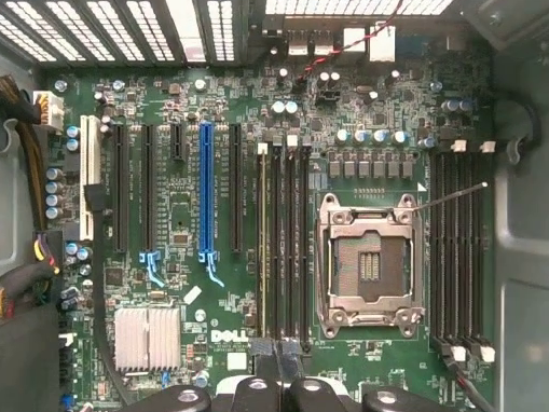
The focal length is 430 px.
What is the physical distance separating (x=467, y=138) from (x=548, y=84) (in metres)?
0.059

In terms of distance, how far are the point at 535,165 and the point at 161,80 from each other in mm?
258

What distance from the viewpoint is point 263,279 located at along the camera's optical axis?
11.80 inches

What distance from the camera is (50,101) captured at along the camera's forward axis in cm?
27.2

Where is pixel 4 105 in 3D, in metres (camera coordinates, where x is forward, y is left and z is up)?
(0.231, 0.154, 0.058)

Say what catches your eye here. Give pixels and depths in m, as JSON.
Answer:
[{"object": "empty CPU socket", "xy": [366, 263], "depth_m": 0.307}]

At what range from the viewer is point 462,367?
1.018ft

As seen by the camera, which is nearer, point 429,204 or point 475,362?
point 429,204

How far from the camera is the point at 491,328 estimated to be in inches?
12.39

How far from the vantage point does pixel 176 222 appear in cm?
30.0

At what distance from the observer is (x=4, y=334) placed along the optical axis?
0.689 ft

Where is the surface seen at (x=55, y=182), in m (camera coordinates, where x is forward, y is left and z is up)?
(0.289, 0.155, 0.016)

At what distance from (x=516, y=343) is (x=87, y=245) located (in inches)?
11.93

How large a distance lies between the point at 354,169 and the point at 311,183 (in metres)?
0.032

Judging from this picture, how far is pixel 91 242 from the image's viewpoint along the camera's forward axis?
293 millimetres

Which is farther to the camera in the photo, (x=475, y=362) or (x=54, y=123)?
(x=475, y=362)

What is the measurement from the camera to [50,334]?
0.259 m
